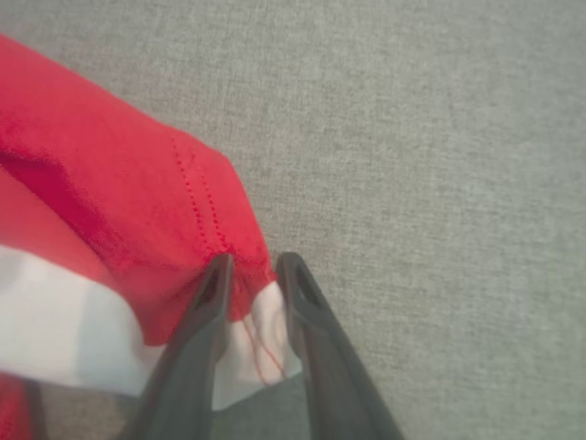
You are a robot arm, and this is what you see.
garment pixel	<106, 204>
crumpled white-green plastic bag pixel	No crumpled white-green plastic bag in view
